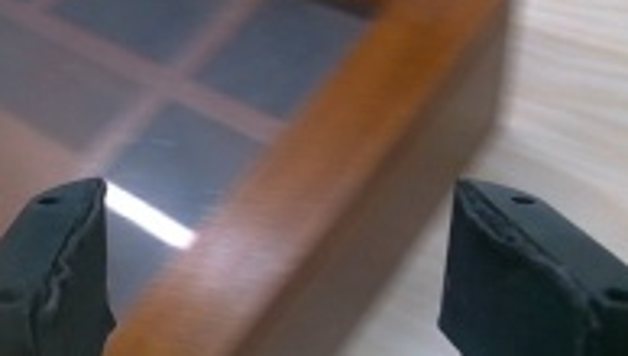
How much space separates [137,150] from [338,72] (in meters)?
0.057

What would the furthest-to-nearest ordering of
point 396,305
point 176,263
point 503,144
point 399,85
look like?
point 503,144 → point 396,305 → point 399,85 → point 176,263

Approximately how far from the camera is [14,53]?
21.6cm

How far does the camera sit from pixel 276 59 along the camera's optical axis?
197 mm

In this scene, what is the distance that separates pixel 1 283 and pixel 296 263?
9.1 cm

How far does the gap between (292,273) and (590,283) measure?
8.5 centimetres

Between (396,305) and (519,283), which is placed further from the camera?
(396,305)

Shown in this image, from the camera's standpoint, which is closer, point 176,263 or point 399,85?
point 176,263

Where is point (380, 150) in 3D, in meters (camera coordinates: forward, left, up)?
(0.170, -0.015, 0.006)

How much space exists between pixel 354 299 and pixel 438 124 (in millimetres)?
51

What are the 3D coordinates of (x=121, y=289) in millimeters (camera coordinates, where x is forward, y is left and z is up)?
(161, 45, -26)

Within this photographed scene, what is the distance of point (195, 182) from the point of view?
0.177 metres

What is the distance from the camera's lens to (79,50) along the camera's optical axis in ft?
0.698

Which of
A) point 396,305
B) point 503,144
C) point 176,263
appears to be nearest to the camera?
point 176,263

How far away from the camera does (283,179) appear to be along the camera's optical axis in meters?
0.168

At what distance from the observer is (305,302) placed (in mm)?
166

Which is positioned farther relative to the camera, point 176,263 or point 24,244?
point 176,263

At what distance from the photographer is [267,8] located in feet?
0.688

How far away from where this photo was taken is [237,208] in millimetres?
165

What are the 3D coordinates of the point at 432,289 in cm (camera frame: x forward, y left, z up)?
(20.9, -3.3, -3.2)

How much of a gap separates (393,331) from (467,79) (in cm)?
7.3

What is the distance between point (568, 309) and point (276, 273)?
0.274ft

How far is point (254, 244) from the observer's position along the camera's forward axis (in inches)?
6.24
